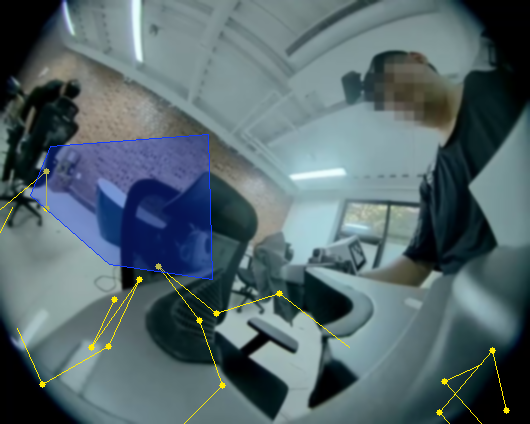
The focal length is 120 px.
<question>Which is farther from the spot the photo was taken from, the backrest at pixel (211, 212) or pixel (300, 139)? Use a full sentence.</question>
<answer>Of the backrest at pixel (211, 212) and pixel (300, 139), the one with the larger depth is pixel (300, 139).</answer>
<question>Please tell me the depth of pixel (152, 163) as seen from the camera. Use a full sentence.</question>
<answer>The z-distance from the camera to pixel (152, 163) is 1.63m.</answer>
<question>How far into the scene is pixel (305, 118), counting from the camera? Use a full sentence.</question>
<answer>Pixel (305, 118) sits 1.61m from the camera.</answer>
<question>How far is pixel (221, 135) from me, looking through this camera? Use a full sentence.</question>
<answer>Pixel (221, 135) is at a depth of 2.25m.</answer>
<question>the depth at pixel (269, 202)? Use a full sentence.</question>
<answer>The z-distance from the camera to pixel (269, 202) is 3.13m.</answer>
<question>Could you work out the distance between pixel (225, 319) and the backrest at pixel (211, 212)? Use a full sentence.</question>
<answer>The backrest at pixel (211, 212) lies at a distance from pixel (225, 319) of about 1.52m.</answer>
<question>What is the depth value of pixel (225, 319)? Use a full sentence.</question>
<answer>The z-distance from the camera to pixel (225, 319) is 1.15m.</answer>
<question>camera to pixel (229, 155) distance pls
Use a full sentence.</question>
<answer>From where the picture was taken, pixel (229, 155) is about 2.43m away.</answer>
